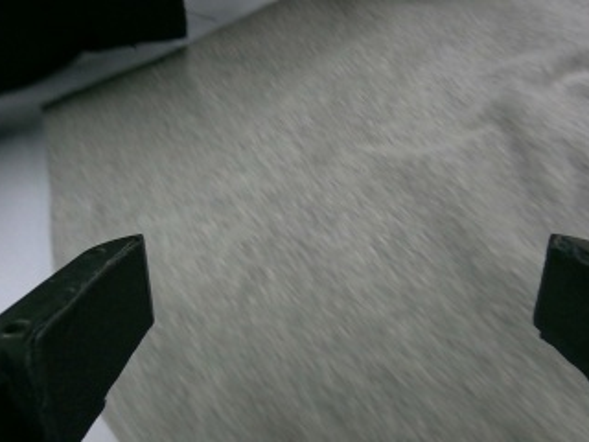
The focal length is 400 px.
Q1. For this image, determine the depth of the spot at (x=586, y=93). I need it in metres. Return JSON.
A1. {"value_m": 0.181}

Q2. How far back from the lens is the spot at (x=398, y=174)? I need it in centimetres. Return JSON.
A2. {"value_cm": 17.2}

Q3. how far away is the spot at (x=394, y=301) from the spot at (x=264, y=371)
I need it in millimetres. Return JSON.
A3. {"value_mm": 52}

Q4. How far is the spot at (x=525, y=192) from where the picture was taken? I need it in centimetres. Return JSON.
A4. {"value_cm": 15.9}

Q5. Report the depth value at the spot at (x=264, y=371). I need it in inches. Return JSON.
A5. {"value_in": 5.4}

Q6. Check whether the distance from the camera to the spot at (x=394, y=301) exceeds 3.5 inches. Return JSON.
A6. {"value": true}

